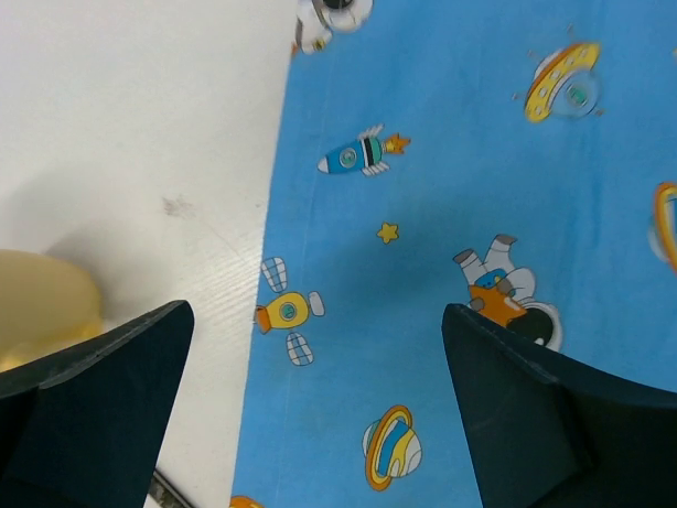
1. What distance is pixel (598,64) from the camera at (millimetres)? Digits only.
237
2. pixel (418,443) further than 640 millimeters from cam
no
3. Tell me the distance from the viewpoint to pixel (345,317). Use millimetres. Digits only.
260
